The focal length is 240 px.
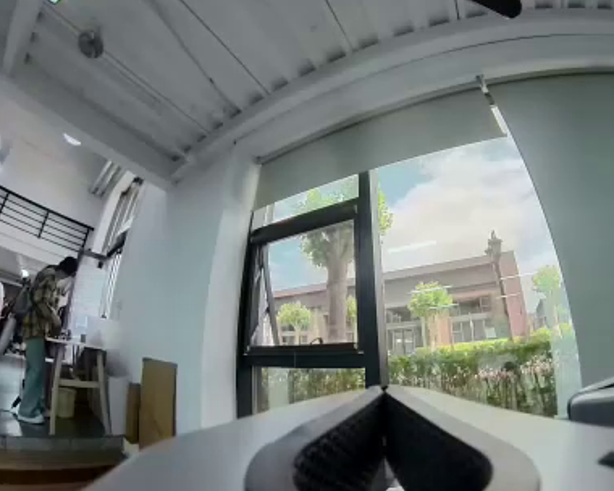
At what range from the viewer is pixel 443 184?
1.10 meters

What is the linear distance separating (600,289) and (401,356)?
89.3cm

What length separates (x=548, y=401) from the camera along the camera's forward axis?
20.73 inches

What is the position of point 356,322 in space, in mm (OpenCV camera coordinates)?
(238, 390, 1176)

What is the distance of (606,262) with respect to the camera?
1.560ft

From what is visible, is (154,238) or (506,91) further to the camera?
(154,238)

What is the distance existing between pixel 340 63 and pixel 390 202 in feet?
3.34

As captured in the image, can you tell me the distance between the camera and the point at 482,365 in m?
0.74

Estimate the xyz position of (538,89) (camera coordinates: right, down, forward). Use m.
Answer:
(1.211, -0.947, 0.849)

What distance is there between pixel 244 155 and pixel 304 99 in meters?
0.64

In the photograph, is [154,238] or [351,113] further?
[154,238]

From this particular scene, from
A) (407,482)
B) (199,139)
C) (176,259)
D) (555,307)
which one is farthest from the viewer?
(199,139)

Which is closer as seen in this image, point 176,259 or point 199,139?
point 176,259

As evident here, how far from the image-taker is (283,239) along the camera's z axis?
1702mm

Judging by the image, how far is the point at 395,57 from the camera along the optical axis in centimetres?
121.8

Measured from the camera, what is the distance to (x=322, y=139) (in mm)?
1669

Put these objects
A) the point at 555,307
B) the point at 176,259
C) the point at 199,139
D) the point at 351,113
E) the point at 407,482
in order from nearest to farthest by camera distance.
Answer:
1. the point at 407,482
2. the point at 555,307
3. the point at 351,113
4. the point at 176,259
5. the point at 199,139

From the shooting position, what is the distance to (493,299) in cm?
79.8

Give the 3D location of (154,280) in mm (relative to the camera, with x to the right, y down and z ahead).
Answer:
(-1310, 268, 2029)

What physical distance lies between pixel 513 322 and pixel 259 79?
2172mm

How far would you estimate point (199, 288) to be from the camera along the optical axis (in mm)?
1517

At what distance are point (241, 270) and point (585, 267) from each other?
187.7 cm

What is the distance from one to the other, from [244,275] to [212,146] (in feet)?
3.83
